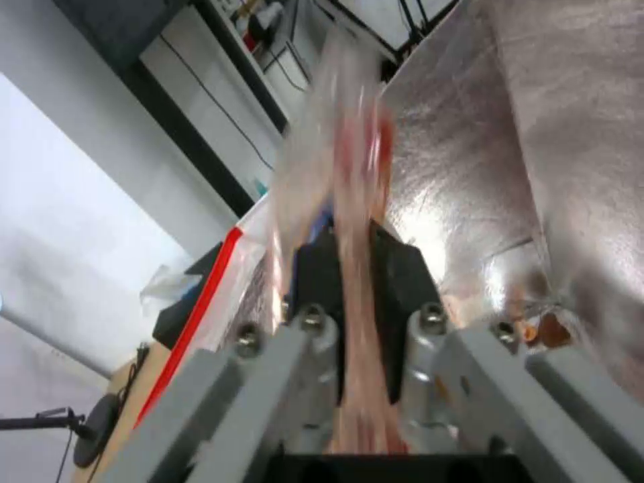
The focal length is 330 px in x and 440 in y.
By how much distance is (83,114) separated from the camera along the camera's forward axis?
0.684m

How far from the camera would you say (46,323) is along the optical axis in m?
0.942

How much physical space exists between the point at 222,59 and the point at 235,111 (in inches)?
6.18

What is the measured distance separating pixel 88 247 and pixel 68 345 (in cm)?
37.6

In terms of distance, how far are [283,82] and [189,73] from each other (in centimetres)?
84.3

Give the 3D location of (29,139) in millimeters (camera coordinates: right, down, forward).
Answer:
(-577, -151, 640)

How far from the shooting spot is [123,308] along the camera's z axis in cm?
91.8

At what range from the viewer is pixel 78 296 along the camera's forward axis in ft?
2.908

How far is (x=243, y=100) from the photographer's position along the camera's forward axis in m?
1.258

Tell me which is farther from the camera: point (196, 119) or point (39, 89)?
point (196, 119)

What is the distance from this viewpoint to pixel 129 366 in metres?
1.011

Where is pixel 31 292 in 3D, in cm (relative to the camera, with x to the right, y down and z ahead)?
(-78.4, 10.3, 87.3)

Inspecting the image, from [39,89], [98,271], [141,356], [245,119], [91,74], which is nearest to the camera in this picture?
[39,89]

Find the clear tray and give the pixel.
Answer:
(341, 135)

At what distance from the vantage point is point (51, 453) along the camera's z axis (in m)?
1.180

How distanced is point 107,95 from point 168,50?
274 millimetres

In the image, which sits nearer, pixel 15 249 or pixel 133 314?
pixel 15 249

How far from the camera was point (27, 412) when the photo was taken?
1023mm
